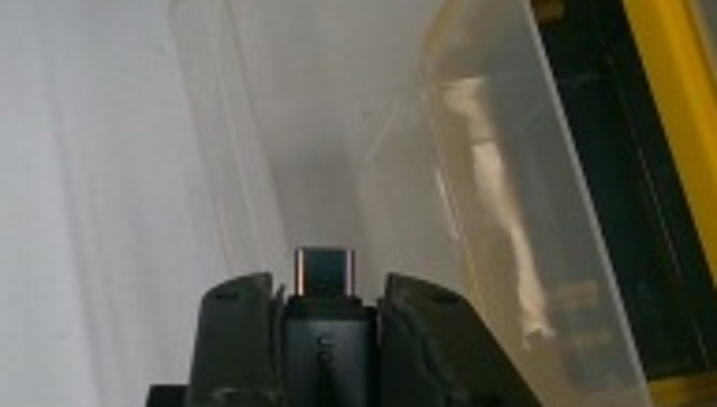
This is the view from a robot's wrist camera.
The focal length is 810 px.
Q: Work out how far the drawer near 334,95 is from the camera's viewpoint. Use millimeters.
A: 257
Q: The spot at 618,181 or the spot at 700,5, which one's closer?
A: spot at 700,5
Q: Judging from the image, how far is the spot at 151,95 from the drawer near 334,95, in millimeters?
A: 66
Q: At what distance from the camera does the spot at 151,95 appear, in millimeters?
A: 276
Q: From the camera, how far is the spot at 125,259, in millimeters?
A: 257
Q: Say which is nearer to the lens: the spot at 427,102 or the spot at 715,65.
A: spot at 715,65
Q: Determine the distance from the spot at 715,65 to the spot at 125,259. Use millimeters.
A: 173
